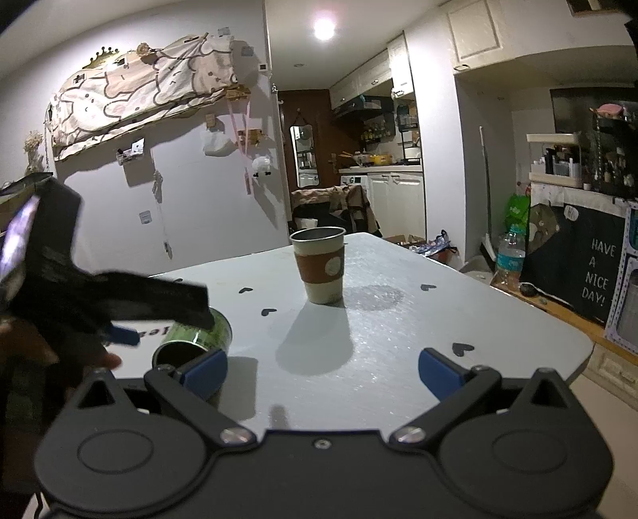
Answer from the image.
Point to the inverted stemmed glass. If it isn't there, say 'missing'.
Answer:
missing
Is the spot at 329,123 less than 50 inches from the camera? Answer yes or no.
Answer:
No.
